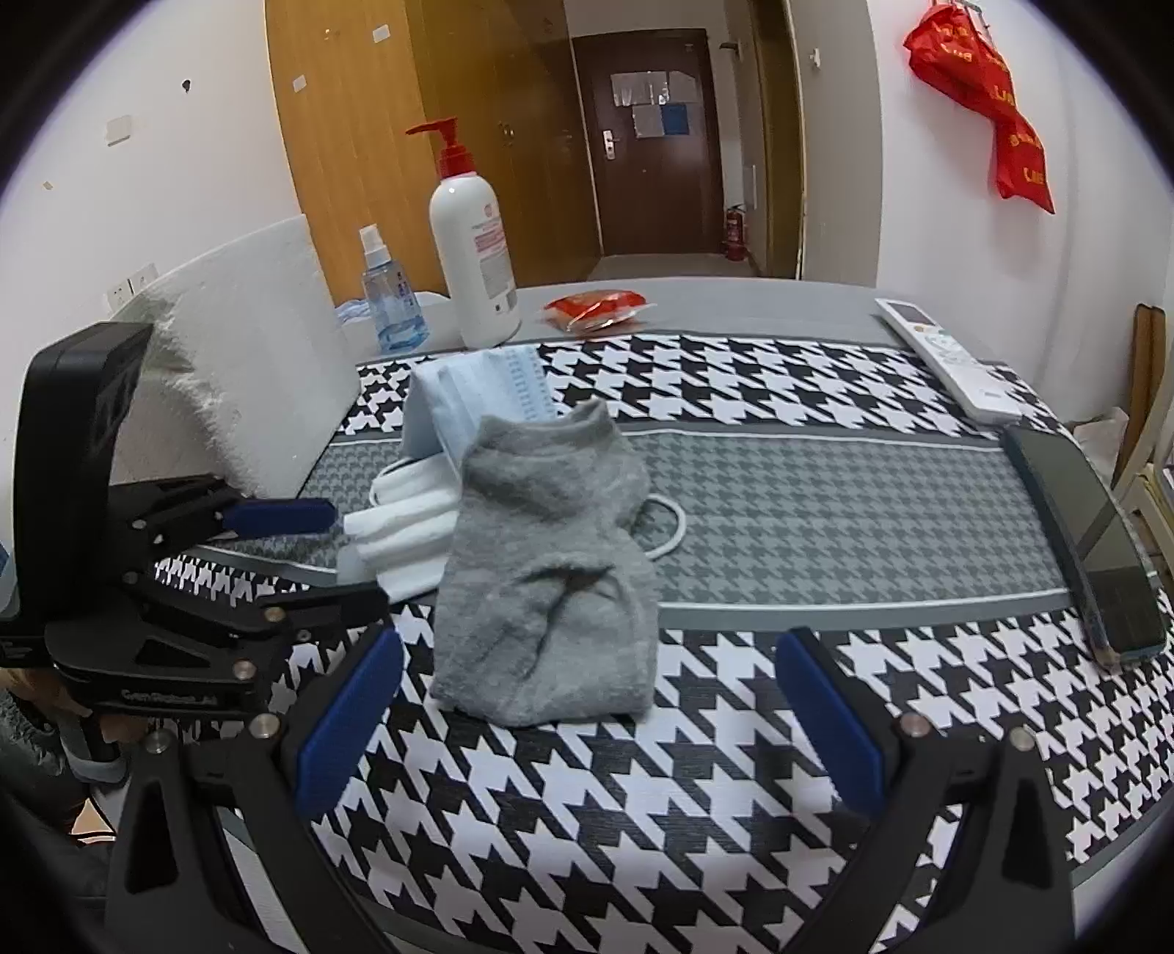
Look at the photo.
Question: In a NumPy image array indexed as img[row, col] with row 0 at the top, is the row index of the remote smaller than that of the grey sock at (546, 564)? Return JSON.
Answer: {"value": "yes"}

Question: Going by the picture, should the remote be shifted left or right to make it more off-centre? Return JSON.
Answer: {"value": "right"}

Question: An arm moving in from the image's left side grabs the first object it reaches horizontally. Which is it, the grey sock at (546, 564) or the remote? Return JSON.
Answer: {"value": "the grey sock"}

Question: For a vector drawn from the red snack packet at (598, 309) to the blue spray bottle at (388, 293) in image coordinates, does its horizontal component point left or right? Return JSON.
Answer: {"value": "left"}

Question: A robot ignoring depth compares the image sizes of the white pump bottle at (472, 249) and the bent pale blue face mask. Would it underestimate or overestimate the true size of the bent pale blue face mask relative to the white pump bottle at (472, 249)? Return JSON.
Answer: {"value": "overestimate"}

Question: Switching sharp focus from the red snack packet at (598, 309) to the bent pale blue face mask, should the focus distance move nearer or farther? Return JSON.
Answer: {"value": "nearer"}

